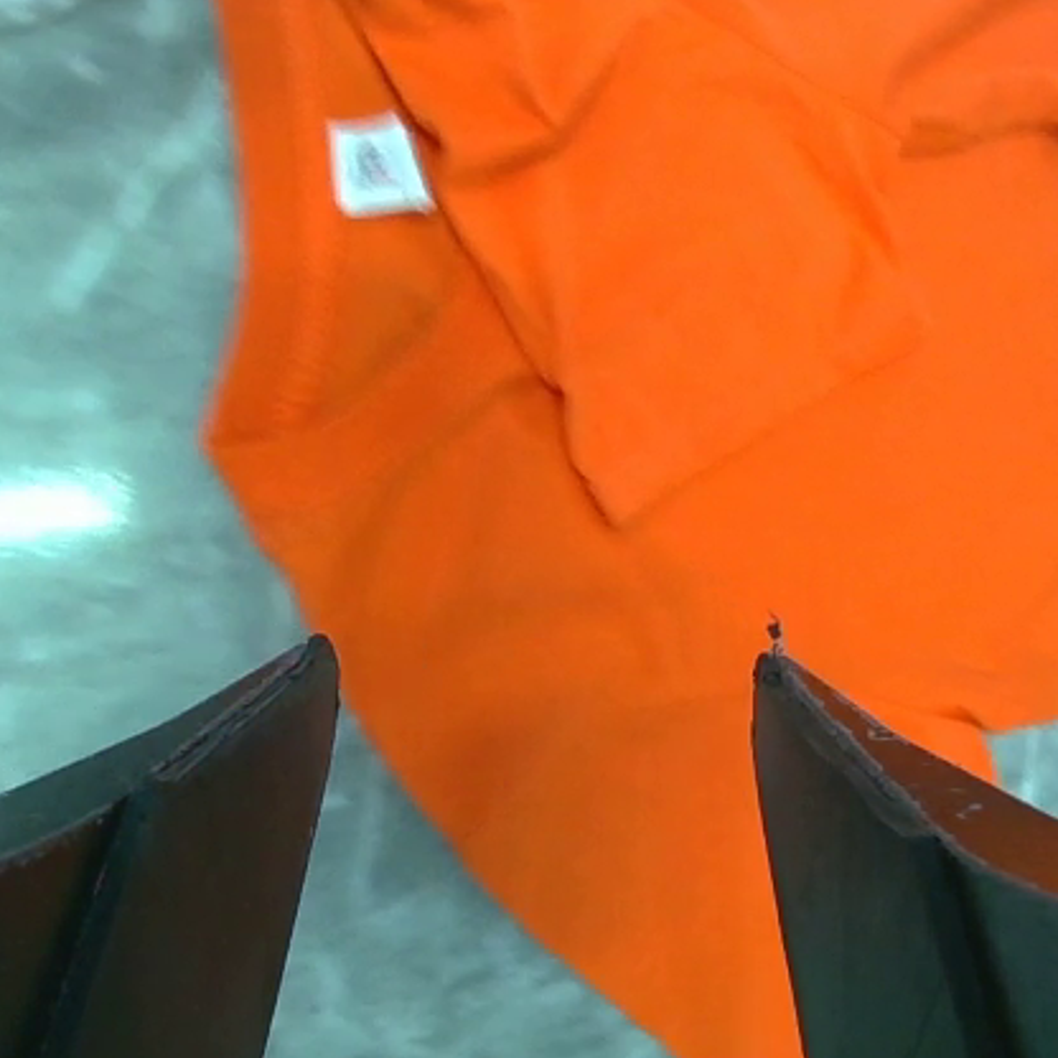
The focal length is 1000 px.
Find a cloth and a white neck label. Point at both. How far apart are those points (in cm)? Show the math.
Cloth: at (916, 298), depth ~ 37.8 cm
White neck label: at (377, 176), depth ~ 29.4 cm
Offset in the image plane ~ 18.9 cm
Depth offset = 37.8 - 29.4 = 8.4 cm
Straight-line distance = sqrt(offset in the image plane**2 + depth offset**2) = sqrt(18.9**2 + 8.4**2) = 20.7 cm
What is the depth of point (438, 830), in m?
0.30
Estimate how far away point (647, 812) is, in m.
0.32
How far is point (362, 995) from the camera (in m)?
0.29
